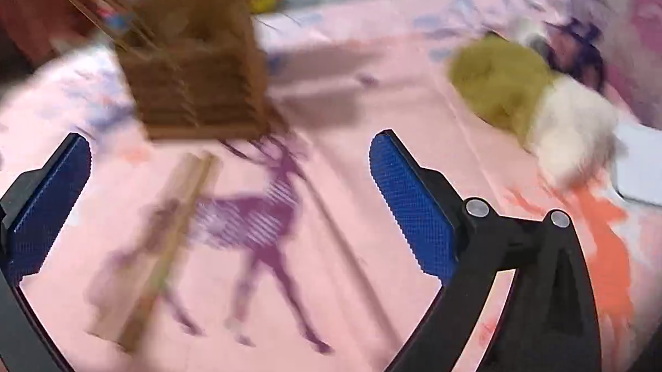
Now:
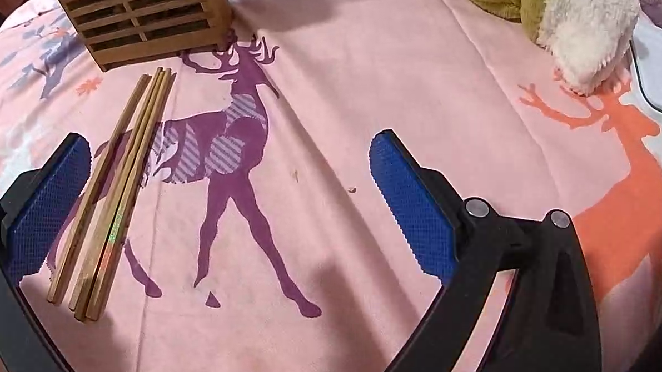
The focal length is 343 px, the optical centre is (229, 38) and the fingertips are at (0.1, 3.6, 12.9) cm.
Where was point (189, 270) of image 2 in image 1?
[226, 316]
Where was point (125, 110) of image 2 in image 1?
[175, 184]
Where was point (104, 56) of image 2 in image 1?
[155, 133]
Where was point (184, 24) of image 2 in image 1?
[233, 118]
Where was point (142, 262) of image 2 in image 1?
[185, 309]
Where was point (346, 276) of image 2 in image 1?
[355, 326]
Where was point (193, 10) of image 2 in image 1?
[242, 107]
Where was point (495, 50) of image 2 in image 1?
[490, 157]
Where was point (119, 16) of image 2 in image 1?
[176, 103]
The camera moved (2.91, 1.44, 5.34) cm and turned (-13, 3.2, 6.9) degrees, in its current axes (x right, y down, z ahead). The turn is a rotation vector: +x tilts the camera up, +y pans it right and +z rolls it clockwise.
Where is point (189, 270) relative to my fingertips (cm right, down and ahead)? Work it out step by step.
Same point in image 1: (226, 316)
Lens distortion: too large to triangulate
Estimated depth ≈ 15.3 cm
Right of the camera ≈ -2.2 cm
Down from the camera ≈ 12.5 cm
From the fingertips = (right, down, depth) - fingertips = (-2.2, 12.5, 15.3) - (0.1, 3.6, 12.9) = (-2.3, 8.9, 2.4) cm
Between the fingers? no
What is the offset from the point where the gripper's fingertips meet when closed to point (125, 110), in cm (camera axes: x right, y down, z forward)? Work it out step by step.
Same point in image 1: (175, 184)
Lens distortion: small
Corrected for the turn = (175, 184) rotated by (13, -3.2, -6.9) degrees = (172, 106)
Shift in x = 172 - 125 = 47 px
Pixels from centre = 172 - 229 = -57 px
Depth = (focal length * move right - pixels from centre * move ahead) / shift = (343 * 2.91 - (-57) * 5.34) / 47 = (998.13 - (-304.38)) / 47 = 1302.51 / 47 = 27.7 cm
Right of the camera ≈ -8.9 cm
Down from the camera ≈ 6.2 cm
From the fingertips = (right, down, depth) - fingertips = (-8.9, 6.2, 27.7) - (0.1, 3.6, 12.9) = (-9.0, 2.6, 14.8) cm
Between the fingers? no
